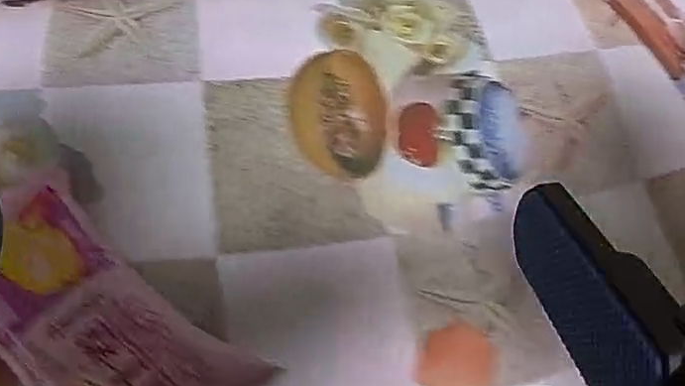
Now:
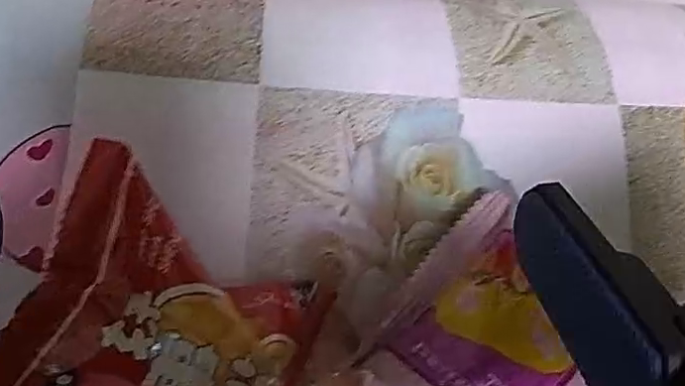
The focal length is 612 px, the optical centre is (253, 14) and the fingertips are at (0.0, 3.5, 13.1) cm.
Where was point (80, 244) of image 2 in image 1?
out of view
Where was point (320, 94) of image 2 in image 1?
out of view
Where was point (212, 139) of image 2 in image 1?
out of view
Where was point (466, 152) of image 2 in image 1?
[44, 131]
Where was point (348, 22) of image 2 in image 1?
out of view
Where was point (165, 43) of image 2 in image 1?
out of view
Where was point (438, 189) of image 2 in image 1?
[22, 161]
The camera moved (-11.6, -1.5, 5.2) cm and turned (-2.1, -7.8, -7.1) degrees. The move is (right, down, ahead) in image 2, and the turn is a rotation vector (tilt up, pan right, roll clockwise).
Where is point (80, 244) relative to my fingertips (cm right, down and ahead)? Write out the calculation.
In image 1: out of view, so can't triangulate
Depth by eye ~ 11.4 cm
Right of the camera ~ -3.5 cm
Down from the camera ~ 4.6 cm
Offset = (right, down, depth) - fingertips = (-3.5, 4.6, 11.4) - (0.0, 3.5, 13.1) = (-3.5, 1.1, -1.7) cm
Is that point where the fingertips would close? maybe
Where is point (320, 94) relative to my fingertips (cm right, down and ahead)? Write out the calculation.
In image 1: out of view, so can't triangulate
Depth by eye ~ 18.1 cm
Right of the camera = (x - centre x) * depth / focal length = (320 - 253) * 18.1 / 612 = 2.0 cm
Down from the camera = (y - centre y) * depth / focal length = (94 - 14) * 18.1 / 612 = 2.4 cm
Offset = (right, down, depth) - fingertips = (2.0, 2.4, 18.1) - (0.0, 3.5, 13.1) = (2.0, -1.1, 5.0) cm
Is that point where the fingertips would close? no
